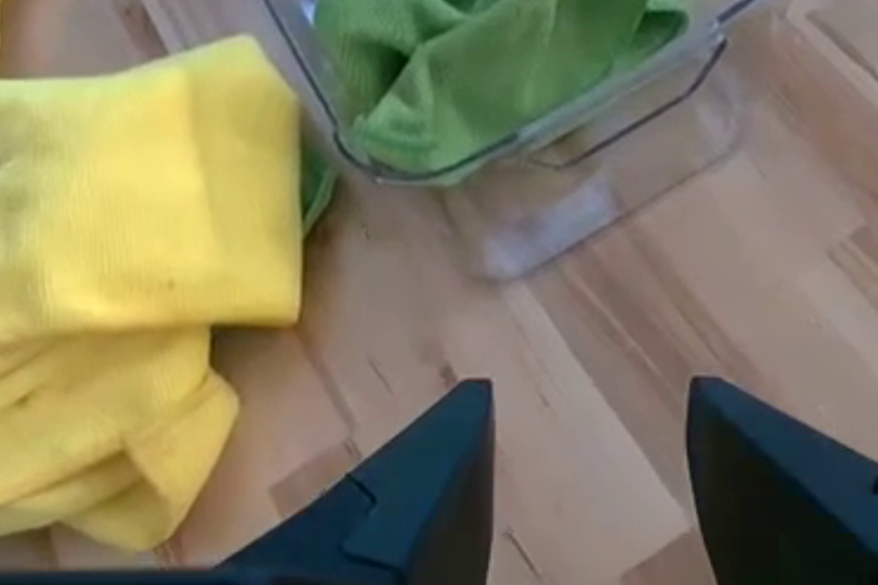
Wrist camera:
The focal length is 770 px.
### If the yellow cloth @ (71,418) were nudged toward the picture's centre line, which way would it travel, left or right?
right

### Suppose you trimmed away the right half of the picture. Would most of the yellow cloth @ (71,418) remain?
yes

